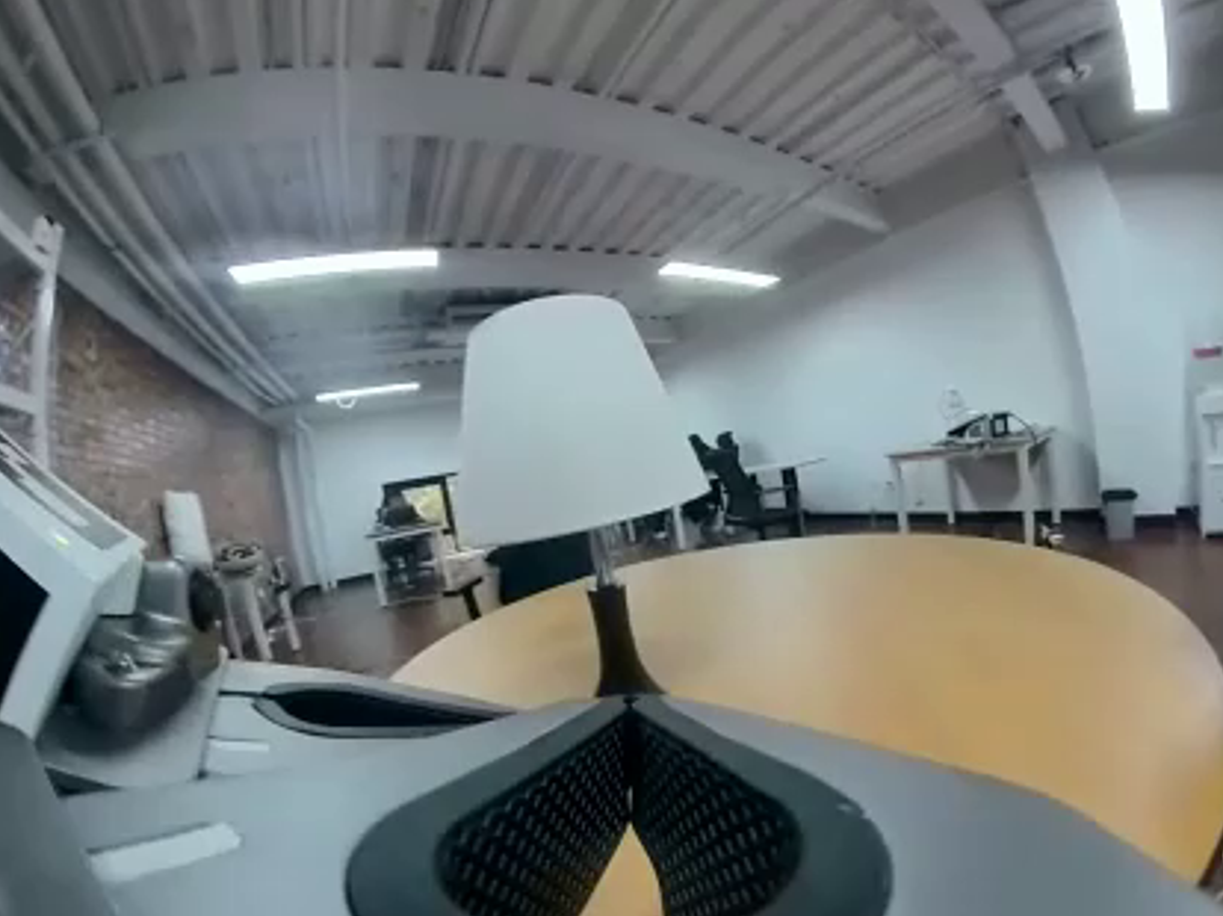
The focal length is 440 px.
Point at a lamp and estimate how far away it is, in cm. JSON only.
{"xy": [568, 424], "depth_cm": 29.7}
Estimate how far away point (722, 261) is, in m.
4.44
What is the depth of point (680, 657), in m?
0.51
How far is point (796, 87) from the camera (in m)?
2.04
